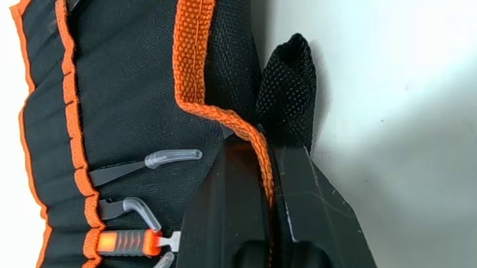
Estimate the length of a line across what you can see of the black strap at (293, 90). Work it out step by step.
Physical size: about 1.4 cm
Edges: (261, 87), (315, 92)
Size in pixels = sqrt((315 - 261)^2 + (92 - 87)^2) = 54 px
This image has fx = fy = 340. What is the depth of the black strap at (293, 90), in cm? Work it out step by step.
Distance from the camera = focal length * physical size / size in pixels = 340 * 1.4 / 54 = 8.8 cm
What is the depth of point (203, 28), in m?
0.086
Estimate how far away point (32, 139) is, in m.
0.217
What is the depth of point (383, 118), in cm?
8.4
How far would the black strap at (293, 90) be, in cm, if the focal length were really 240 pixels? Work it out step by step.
Distance from the camera = focal length * physical size / size in pixels = 240 * 1.4 / 54 = 6.2 cm
